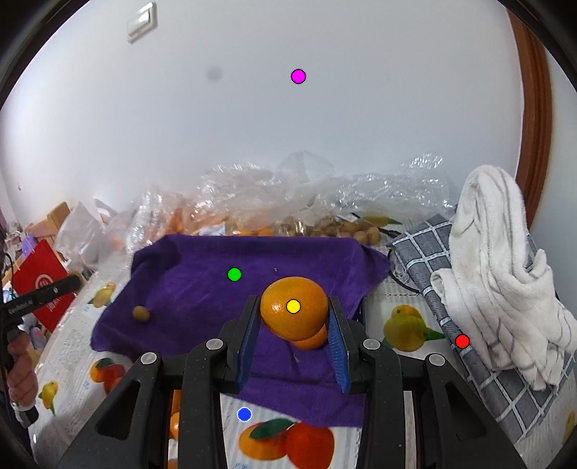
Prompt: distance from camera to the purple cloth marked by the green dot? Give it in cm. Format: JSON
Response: {"estimate_cm": 31.4}

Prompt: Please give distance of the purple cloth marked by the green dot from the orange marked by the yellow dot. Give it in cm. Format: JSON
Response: {"estimate_cm": 22.9}

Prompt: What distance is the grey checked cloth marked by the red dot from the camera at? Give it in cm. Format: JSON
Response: {"estimate_cm": 15.7}

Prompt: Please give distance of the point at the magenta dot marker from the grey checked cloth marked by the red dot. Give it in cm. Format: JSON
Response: {"estimate_cm": 41.9}

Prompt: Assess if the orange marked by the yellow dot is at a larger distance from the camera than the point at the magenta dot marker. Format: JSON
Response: {"estimate": false}

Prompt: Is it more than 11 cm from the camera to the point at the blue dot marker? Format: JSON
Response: {"estimate": true}

